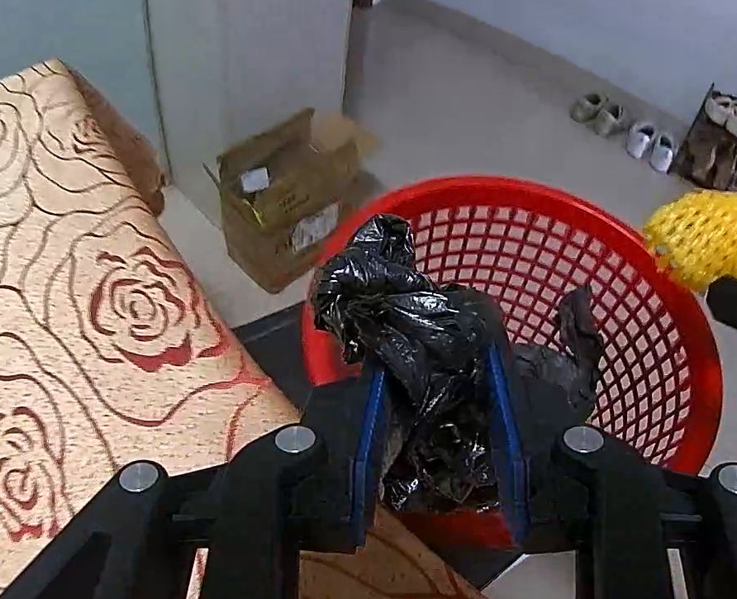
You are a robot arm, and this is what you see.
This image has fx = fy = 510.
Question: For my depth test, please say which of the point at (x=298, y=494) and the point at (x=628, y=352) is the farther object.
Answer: the point at (x=628, y=352)

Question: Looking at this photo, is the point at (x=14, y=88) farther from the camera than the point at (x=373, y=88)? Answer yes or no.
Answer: no

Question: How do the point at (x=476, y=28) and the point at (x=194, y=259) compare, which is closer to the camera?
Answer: the point at (x=194, y=259)

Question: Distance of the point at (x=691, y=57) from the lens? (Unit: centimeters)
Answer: 133.9 centimeters

